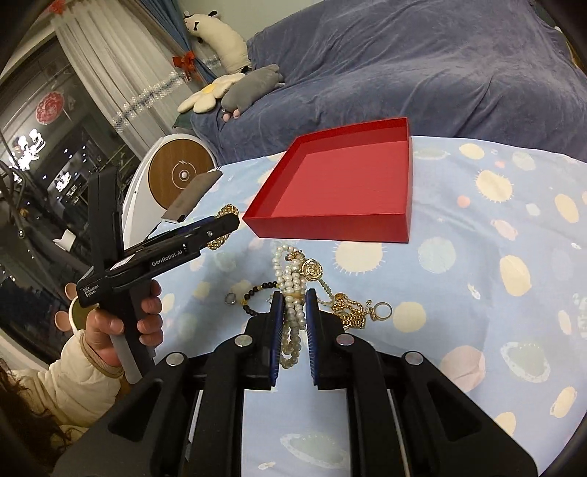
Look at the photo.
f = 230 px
Input: How far away from the viewer does the surface at (474,195) sit? In cm, please.
Output: Around 22.8 cm.
Input: How far are the surface at (474,195) and the surface at (388,299) from each other? In cm, please.
Output: Looks like 18.9 cm.
Input: How far apart are the surface at (476,233) and the surface at (414,239) in real space, point to point? In cm, please.
Output: It comes to 8.2 cm.
Input: Depth estimate for the surface at (414,239), please. In cm, please.
Output: Approximately 24.2 cm.
Input: Camera distance of the surface at (143,77)? In cm, please.
Output: Somewhere near 107.3 cm.
Input: Which has more distance from the camera: the surface at (430,76) or the surface at (388,299)?
Output: The surface at (430,76) is further away.
Input: Out of the surface at (476,233) and the surface at (289,292), which is closer in?
Output: The surface at (289,292) is closer.
